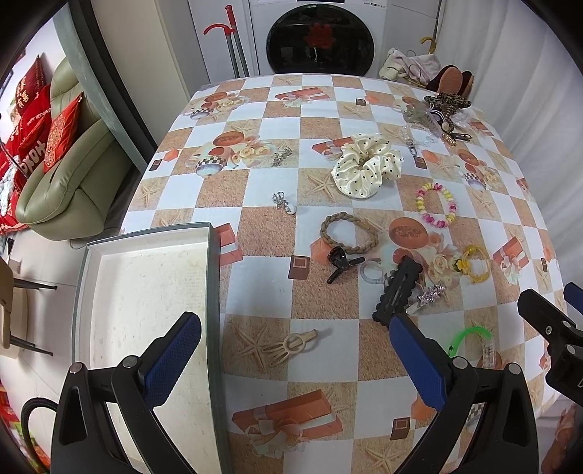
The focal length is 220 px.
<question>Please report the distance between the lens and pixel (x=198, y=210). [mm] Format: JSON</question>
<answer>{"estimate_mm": 270}</answer>
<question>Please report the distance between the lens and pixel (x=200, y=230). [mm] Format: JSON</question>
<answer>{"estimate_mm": 230}</answer>
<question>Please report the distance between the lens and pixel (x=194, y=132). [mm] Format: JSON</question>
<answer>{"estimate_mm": 343}</answer>
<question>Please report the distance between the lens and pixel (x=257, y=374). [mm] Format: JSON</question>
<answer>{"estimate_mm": 190}</answer>
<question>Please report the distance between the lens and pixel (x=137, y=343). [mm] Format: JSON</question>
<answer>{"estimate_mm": 194}</answer>
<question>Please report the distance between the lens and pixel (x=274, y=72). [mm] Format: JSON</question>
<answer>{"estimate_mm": 831}</answer>
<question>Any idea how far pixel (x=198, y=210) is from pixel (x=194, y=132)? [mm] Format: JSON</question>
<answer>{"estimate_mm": 187}</answer>
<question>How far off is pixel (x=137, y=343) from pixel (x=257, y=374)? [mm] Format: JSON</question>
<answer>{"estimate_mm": 143}</answer>
